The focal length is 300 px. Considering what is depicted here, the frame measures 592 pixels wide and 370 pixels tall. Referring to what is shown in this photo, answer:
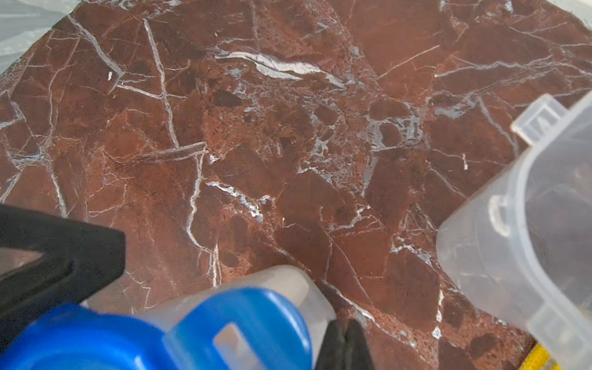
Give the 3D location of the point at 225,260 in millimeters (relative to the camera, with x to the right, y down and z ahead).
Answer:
(-50, 51, 242)

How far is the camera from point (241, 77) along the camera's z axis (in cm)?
27.6

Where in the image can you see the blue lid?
(240, 354)

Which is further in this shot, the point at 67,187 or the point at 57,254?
the point at 67,187

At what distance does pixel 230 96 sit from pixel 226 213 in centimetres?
9.7

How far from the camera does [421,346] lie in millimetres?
196

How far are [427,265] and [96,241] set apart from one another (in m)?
0.18

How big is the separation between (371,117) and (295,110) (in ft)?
0.21

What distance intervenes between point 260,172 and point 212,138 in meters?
0.05

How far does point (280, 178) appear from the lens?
0.25 meters

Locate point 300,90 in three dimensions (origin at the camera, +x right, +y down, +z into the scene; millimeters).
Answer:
(5, -76, 259)

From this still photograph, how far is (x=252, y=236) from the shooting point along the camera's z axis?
0.790ft

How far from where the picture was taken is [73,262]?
109mm

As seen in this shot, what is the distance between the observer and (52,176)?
0.973ft

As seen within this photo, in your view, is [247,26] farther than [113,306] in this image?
Yes

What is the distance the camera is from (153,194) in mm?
269

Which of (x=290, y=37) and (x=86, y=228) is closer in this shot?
(x=86, y=228)

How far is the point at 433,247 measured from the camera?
8.13 inches
